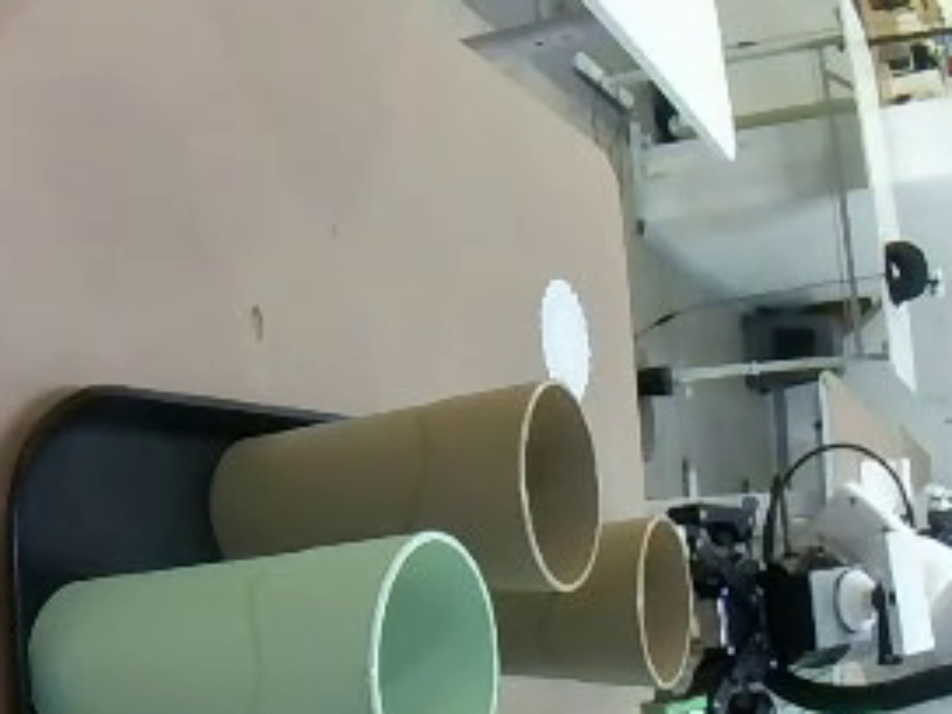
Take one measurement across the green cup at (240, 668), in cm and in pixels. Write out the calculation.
Physical span ≈ 17.2 cm
Edge pixels: (29, 668), (498, 668)
Span in the image = 498 − 29 = 469 px
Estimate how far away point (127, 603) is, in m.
0.446
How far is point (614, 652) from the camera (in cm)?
59.5
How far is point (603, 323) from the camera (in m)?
1.034
